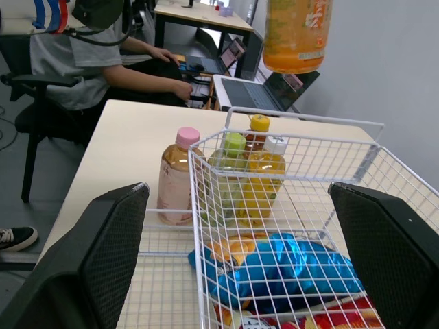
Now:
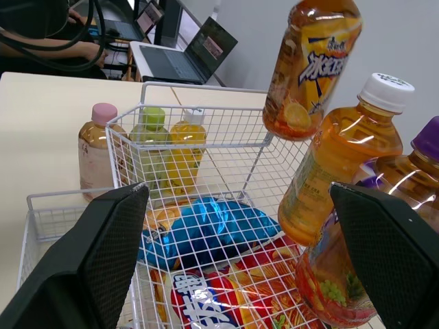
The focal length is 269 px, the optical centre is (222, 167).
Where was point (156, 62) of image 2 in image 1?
[236, 94]
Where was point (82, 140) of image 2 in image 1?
[165, 161]
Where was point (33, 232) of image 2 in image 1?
hidden
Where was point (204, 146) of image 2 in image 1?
[285, 177]
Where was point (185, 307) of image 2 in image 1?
out of view
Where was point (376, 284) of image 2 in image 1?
on the gripper
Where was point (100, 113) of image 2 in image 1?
[184, 136]
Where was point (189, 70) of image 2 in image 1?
[267, 102]
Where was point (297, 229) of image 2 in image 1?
hidden
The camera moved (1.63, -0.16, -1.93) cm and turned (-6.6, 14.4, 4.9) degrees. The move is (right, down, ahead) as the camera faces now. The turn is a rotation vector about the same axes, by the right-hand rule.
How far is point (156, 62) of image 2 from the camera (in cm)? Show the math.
Same point in image 1: (236, 94)
Lens distortion: small
With the camera's turn undone = (236, 94) rotated by (6.6, -14.4, -4.9) degrees = (159, 59)
Parallax in x = 159 - 156 = 3 px, too small to triangulate
Depth by eye ~ 108.8 cm
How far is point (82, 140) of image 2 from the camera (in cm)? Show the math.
Same point in image 1: (165, 161)
Lens distortion: small
With the camera's turn undone = (165, 161) rotated by (6.6, -14.4, -4.9) degrees = (86, 136)
Parallax in x = 86 - 82 = 4 px, too small to triangulate
Depth by eye ~ 33.4 cm
